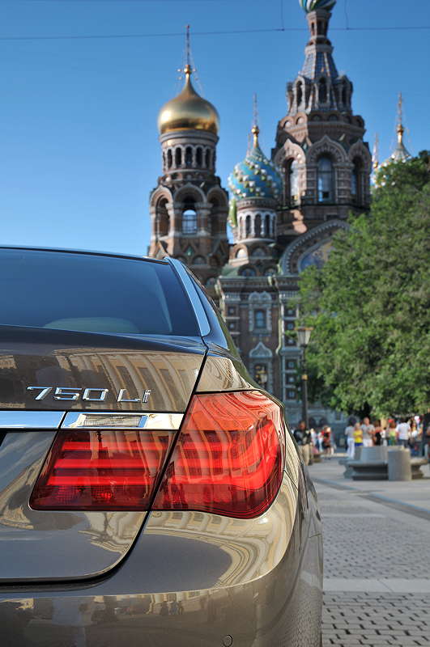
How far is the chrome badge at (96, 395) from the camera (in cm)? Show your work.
Edges: (30, 393), (150, 396)
True span ≈ 20.0 cm
Apparent span = √((150 - 30)² + (396 - 393)²) = 120 px
Focal length ≈ 1080 px
Distance = focal length × true span / apparent span = 1080 × 20.0 / 120 = 180.0 cm
